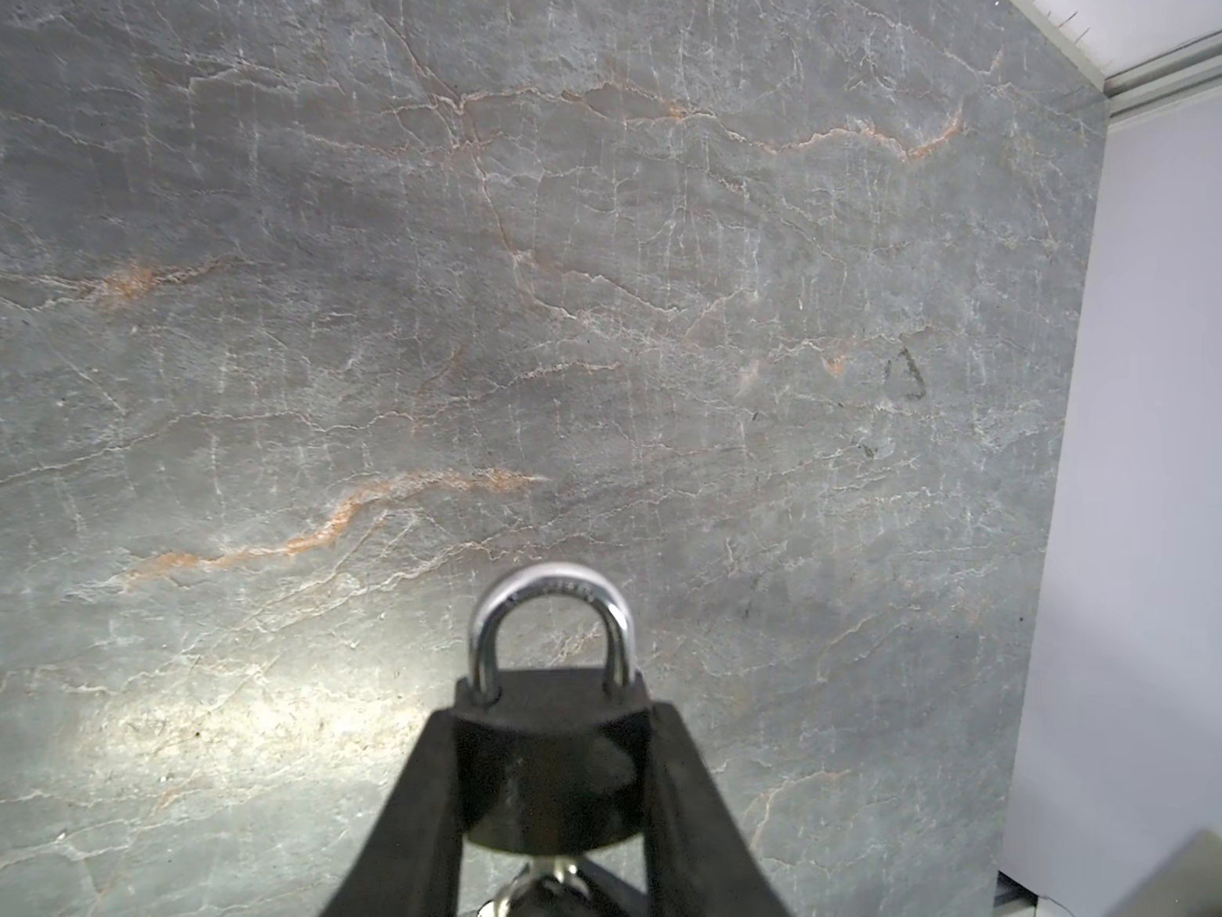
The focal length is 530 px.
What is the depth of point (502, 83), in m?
0.249
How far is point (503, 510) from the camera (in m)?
0.259
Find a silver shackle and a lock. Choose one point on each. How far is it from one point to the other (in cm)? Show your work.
Silver shackle: at (539, 580), depth ≈ 7.9 cm
Lock: at (549, 730), depth ≈ 8.0 cm
Gap across the image ≈ 2.2 cm
Depth gap = 8.0 − 7.9 = 0.1 cm
Total distance = √(gap across the image² + depth gap²) = √(2.2² + 0.1²) = 2.2 cm
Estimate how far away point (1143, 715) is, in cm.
42.9
